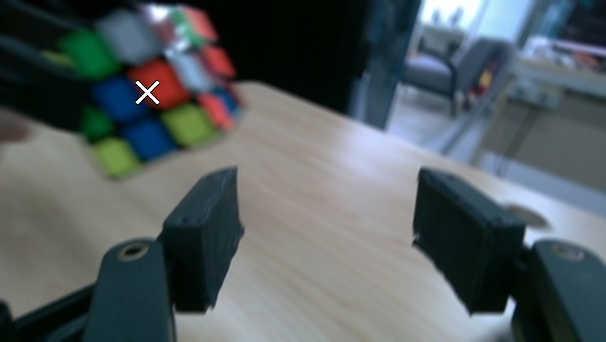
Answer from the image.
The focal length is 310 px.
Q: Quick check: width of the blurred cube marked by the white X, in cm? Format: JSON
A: {"result_cm": 1.5}
